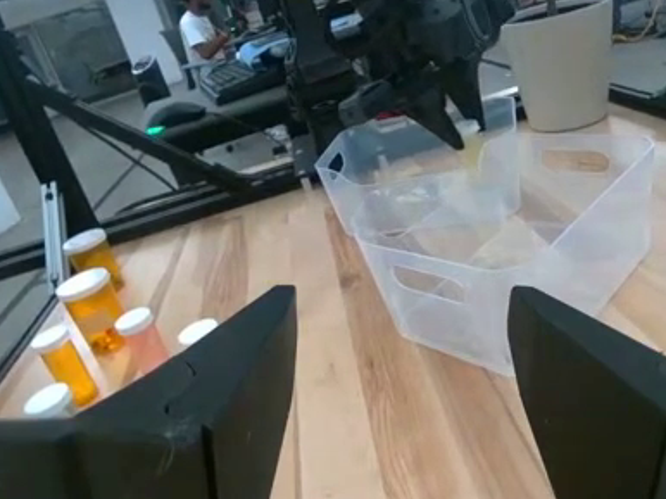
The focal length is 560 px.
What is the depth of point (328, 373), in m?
0.395
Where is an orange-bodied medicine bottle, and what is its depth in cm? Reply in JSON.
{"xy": [87, 292], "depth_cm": 49.2}
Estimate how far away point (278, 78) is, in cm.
116.5
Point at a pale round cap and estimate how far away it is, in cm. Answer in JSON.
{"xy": [80, 244], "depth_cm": 59.7}
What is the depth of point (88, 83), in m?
4.300
